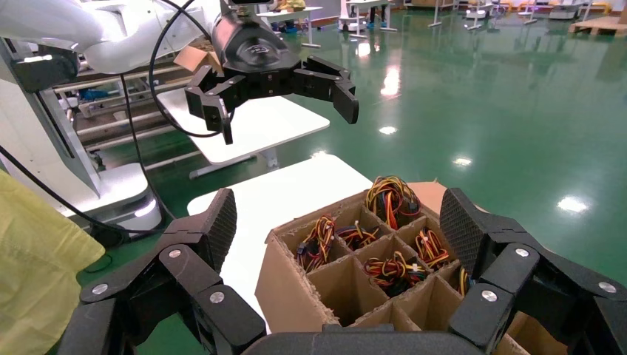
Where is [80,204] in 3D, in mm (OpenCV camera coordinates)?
(-1216, 121, 1655)

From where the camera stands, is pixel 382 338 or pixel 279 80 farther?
pixel 279 80

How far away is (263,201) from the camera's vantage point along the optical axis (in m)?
1.019

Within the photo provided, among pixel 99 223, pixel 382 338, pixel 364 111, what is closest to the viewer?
pixel 382 338

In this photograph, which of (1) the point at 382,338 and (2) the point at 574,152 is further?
(2) the point at 574,152

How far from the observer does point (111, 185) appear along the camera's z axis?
5.987ft

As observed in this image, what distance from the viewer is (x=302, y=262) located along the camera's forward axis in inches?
20.62

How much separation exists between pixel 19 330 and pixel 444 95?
3547 mm

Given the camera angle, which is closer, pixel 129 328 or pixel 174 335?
pixel 129 328

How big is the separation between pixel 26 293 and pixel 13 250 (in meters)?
0.154

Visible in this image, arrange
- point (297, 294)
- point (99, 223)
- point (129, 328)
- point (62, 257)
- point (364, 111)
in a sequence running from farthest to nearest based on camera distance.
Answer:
point (364, 111) → point (99, 223) → point (62, 257) → point (297, 294) → point (129, 328)

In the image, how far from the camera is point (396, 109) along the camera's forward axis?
10.333ft

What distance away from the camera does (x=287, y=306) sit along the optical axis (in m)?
0.477

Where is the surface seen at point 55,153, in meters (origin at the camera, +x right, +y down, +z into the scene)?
(-1.221, -0.130, 1.496)

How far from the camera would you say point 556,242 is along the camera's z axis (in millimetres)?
1625

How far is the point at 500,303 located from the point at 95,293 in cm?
10.4

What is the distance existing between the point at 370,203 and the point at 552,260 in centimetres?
51.2

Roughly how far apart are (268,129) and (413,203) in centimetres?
100.9

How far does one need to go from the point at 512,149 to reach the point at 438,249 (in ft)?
7.490

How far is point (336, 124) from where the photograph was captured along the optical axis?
2.937 meters

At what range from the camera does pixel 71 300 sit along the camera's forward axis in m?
1.201

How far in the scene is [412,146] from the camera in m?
2.533

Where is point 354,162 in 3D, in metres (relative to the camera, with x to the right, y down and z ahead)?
(0.287, -0.139, 2.391)
